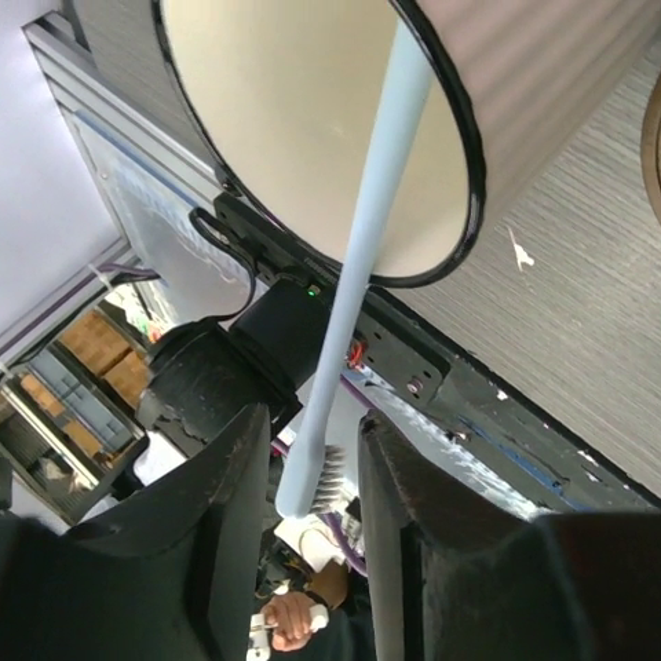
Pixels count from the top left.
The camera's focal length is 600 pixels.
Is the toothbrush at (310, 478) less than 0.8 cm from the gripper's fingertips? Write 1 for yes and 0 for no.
0
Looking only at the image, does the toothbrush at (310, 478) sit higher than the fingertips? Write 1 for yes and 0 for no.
0
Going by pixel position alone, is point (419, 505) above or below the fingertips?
below
